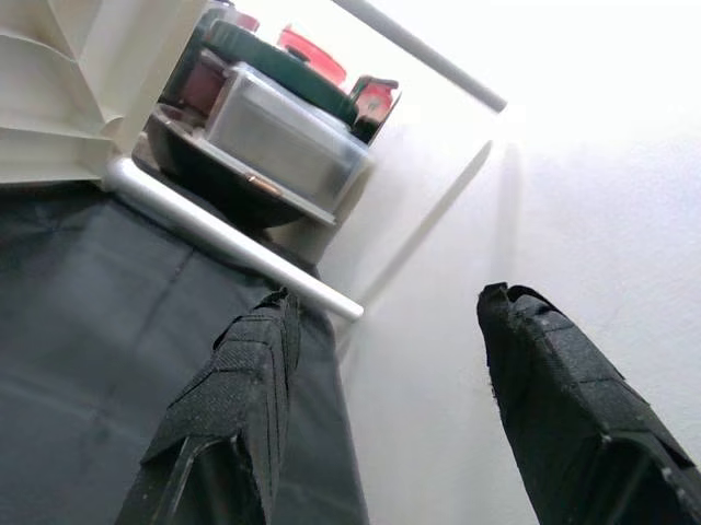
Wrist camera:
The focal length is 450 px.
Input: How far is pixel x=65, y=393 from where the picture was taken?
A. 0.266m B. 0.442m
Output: A.
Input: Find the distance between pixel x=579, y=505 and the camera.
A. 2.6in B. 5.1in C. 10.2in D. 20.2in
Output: A.
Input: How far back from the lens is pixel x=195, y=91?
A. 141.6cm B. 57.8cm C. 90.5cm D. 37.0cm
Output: C.
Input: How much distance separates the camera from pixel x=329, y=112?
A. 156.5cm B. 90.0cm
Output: B.
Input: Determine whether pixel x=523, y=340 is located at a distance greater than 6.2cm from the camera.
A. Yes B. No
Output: A.
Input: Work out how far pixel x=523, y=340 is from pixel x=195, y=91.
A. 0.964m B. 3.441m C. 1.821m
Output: A.
